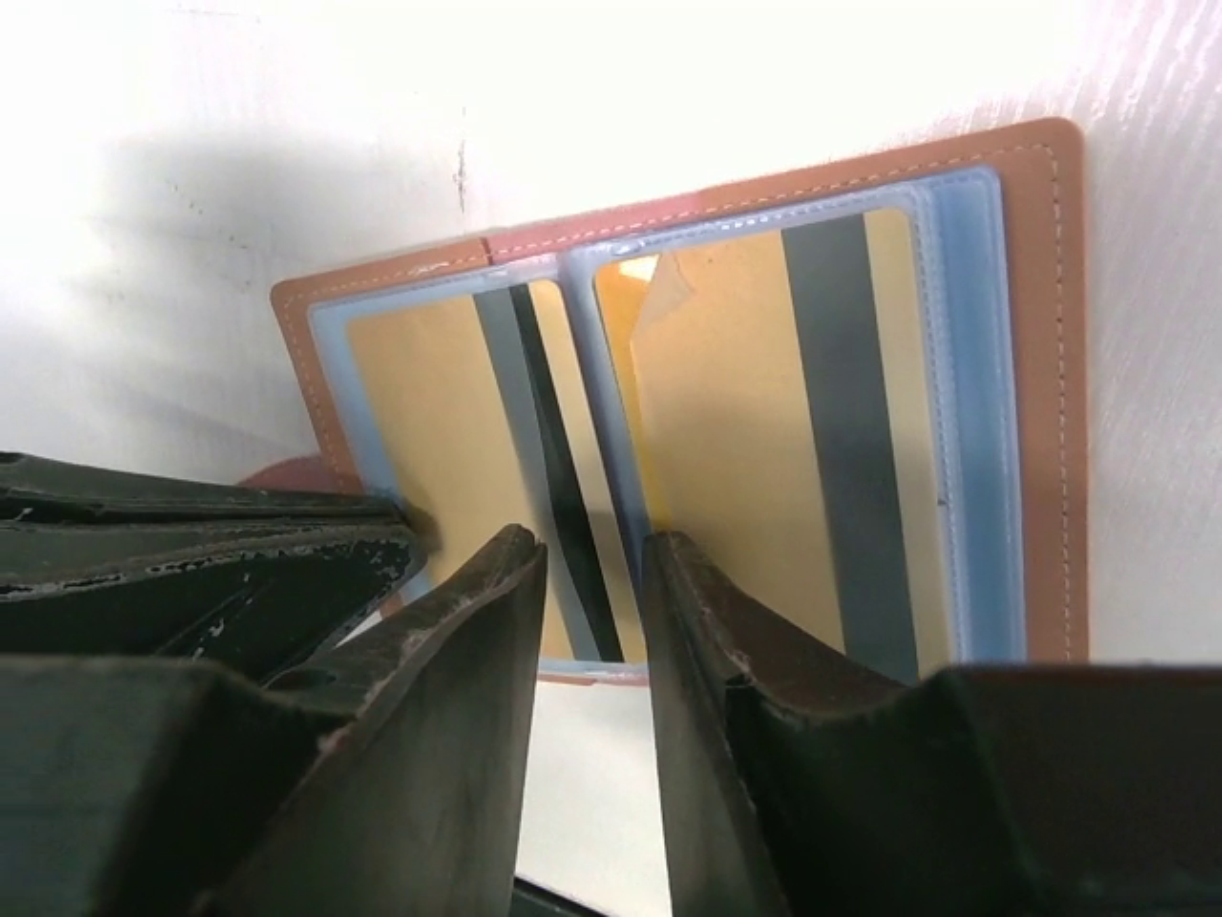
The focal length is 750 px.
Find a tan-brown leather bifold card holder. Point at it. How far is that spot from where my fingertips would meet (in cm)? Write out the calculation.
Where the fingertips would meet: pixel (593, 547), depth ≈ 14.9 cm
Tan-brown leather bifold card holder: pixel (816, 371), depth ≈ 13.0 cm
Ahead = object depth − fingertip depth = 13.0 − 14.9 = -1.9 cm
Right of the fingertips ≈ 3.9 cm
Down from the fingertips ≈ -3.3 cm
Total distance = √(ahead² + right² + down²) = √((-1.9)² + 3.9² + (-3.3)²) = 5.5 cm
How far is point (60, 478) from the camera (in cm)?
14.2
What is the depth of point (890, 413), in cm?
13.0
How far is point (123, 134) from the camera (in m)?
0.176
